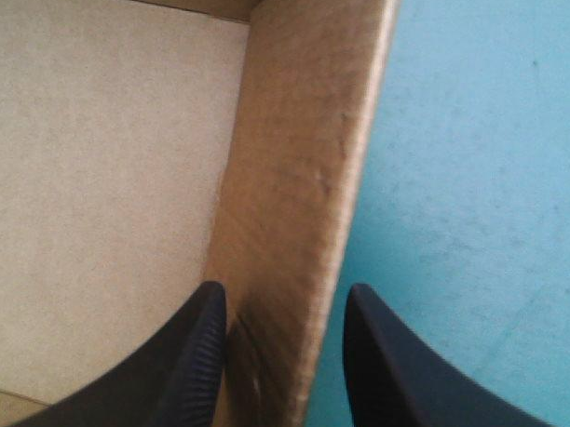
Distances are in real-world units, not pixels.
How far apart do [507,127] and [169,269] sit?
14.7 cm

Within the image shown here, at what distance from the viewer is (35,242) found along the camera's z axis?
194 mm

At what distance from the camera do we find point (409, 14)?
0.184 metres

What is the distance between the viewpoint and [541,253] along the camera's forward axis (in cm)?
18.4

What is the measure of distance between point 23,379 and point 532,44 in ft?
0.814

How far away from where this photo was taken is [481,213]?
185 mm

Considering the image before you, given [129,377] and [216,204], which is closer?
[129,377]

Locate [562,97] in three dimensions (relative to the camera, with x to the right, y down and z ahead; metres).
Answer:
(0.108, -0.046, 0.181)

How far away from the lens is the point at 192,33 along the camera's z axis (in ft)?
0.598

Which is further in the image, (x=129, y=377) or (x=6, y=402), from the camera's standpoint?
(x=6, y=402)

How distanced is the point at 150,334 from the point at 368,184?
109mm

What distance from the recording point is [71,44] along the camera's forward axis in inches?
7.36

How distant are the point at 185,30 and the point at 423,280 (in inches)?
5.47

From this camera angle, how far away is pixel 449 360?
189mm

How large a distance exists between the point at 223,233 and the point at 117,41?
92mm

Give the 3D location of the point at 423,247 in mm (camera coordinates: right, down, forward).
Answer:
(56, 14, 187)

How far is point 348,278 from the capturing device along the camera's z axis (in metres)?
0.190

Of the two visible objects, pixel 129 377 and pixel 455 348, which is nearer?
pixel 129 377

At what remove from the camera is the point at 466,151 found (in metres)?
0.185

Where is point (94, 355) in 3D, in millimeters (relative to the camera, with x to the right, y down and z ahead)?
(-79, 59, 194)

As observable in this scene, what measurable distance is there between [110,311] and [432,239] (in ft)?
0.444
